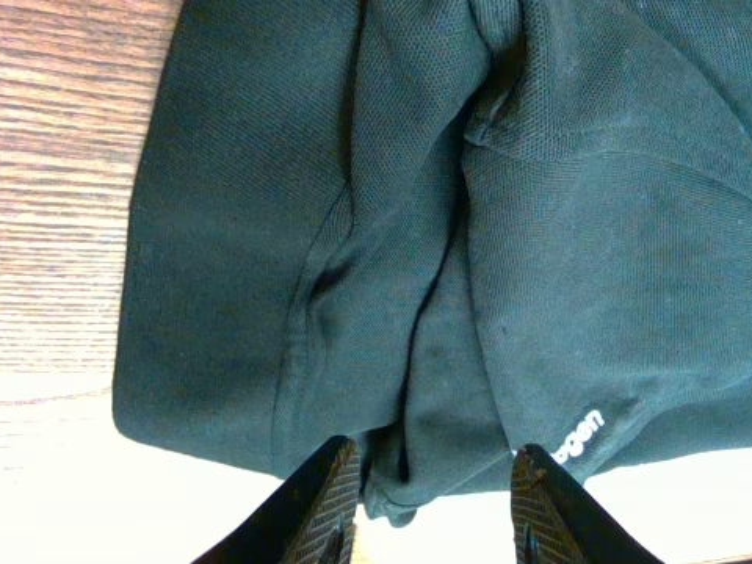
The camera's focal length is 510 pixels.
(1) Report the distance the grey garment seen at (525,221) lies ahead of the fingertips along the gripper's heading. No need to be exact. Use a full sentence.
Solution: Measured along the approach axis, the fingertips are short of the grey garment by 5 cm.
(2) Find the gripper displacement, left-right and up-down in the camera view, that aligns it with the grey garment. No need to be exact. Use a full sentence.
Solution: Depth aside, aligning with the grey garment needs a move of 2 cm right and 3 cm up.
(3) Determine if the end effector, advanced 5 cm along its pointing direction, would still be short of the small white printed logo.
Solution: yes
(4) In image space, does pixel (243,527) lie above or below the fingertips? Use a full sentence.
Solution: Pixel (243,527) appears below the fingertips in the 2D image.
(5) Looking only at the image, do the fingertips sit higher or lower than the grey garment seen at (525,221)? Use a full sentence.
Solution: The fingertips are lower in the image.
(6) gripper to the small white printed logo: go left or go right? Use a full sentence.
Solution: To bring the tool in line with the small white printed logo, nudge it right.
